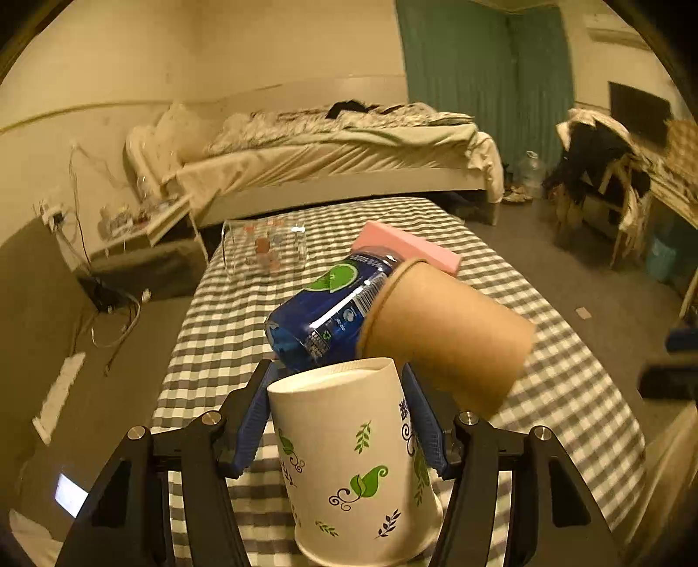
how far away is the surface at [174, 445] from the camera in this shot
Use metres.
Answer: 0.062
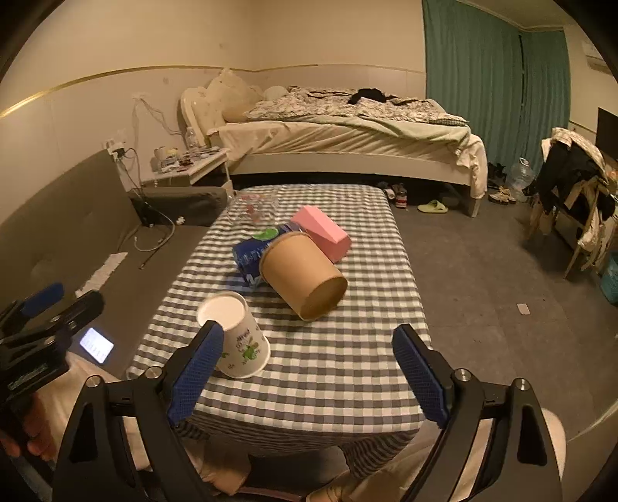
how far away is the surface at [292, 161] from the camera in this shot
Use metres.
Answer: 1.474
